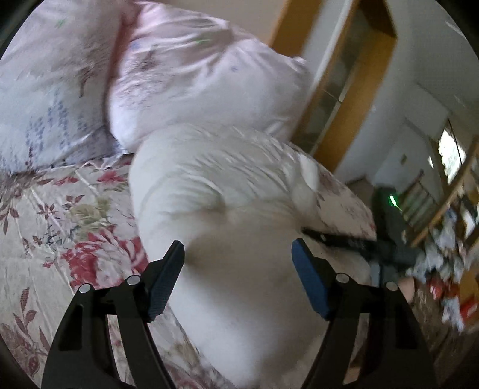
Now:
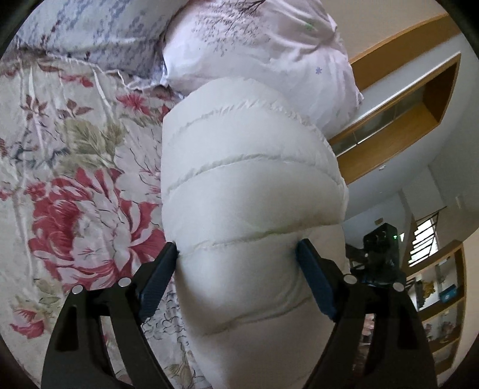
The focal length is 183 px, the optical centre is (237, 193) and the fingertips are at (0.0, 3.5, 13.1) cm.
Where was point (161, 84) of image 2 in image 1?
[124, 153]
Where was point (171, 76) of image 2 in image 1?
[126, 145]
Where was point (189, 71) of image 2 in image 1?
[134, 136]
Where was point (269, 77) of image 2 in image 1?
[192, 104]
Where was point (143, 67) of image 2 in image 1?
[106, 149]
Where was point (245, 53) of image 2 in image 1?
[164, 99]
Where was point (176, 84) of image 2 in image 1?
[133, 149]
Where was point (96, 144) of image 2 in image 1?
[94, 215]
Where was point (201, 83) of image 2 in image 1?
[145, 140]
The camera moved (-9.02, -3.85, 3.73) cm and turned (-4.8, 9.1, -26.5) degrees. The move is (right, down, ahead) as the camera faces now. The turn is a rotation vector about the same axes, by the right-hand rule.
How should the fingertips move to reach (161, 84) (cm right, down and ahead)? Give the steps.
Match in image 1: (124, 153)
Lens distortion: too large to triangulate
Depth ≈ 22.4 cm
Right of the camera ≈ -11.5 cm
Down from the camera ≈ -16.6 cm
Offset = (right, down, depth) - fingertips = (-11.5, -16.6, 22.4) - (0.0, 3.5, 13.1) = (-11.5, -20.1, 9.3) cm
Is that point where the fingertips would close? no
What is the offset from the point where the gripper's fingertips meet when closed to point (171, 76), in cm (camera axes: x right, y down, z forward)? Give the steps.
Match in image 1: (126, 145)
Lens distortion: too large to triangulate
Depth ≈ 20.8 cm
Right of the camera ≈ -9.2 cm
Down from the camera ≈ -16.6 cm
Offset = (right, down, depth) - fingertips = (-9.2, -16.6, 20.8) - (0.0, 3.5, 13.1) = (-9.2, -20.1, 7.7) cm
Is that point where the fingertips would close? no
